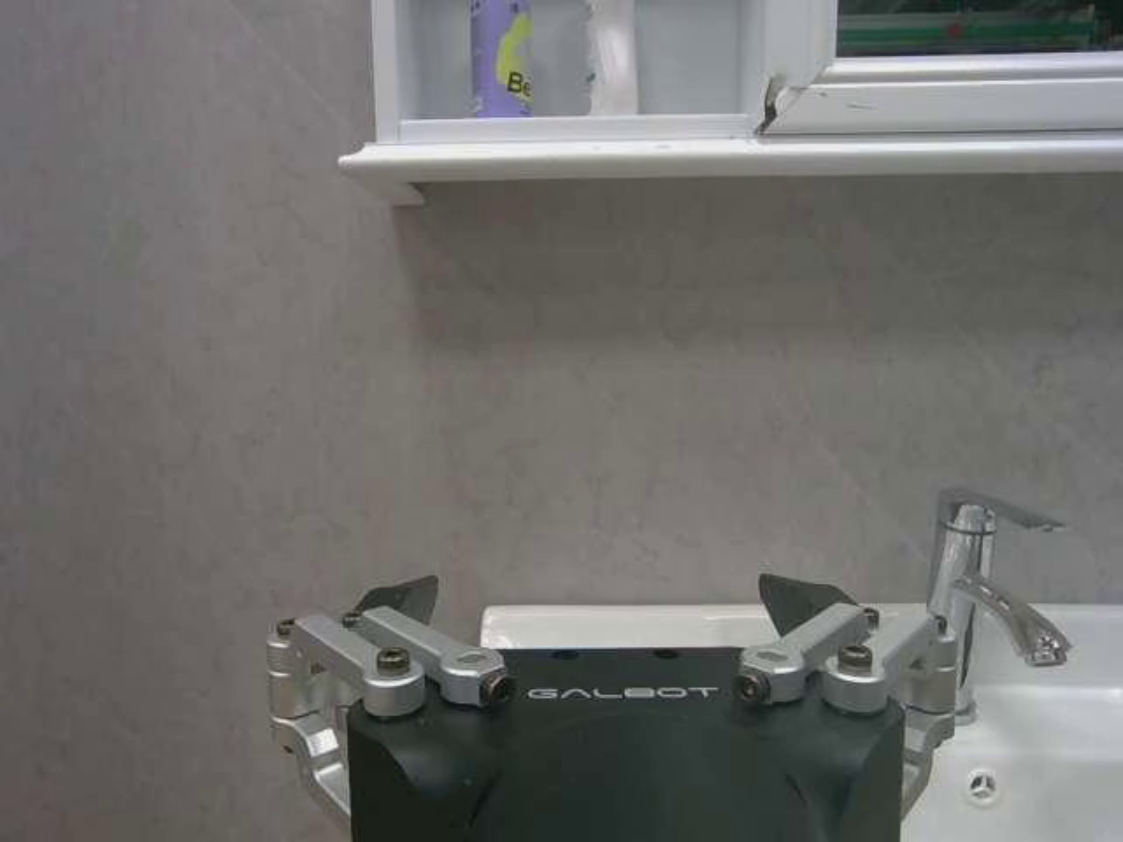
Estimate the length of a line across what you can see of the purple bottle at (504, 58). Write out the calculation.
Real size ~ 3.9 cm
Edge pixels: (472, 58), (527, 58)
Apparent size = 527 - 472 = 55 px
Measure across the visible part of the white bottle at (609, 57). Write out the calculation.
Real size ~ 3.6 cm
Edge pixels: (590, 58), (636, 56)
Apparent size = sqrt((636 - 590)**2 + (58 - 56)**2) = 46 px
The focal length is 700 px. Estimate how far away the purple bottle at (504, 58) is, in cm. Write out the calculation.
Distance = focal length * real size / apparent size = 700 * 3.9 / 55 = 49.6 cm
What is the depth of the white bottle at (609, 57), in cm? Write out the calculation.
Distance = focal length * real size / apparent size = 700 * 3.6 / 46 = 54.8 cm
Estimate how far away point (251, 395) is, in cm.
63.8
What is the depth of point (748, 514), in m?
0.634
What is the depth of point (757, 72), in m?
0.504
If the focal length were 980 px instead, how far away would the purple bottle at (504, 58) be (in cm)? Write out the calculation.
Distance = focal length * real size / apparent size = 980 * 3.9 / 55 = 69.5 cm
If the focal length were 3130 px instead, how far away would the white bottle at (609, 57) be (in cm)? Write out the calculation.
Distance = focal length * real size / apparent size = 3130 * 3.6 / 46 = 245.0 cm
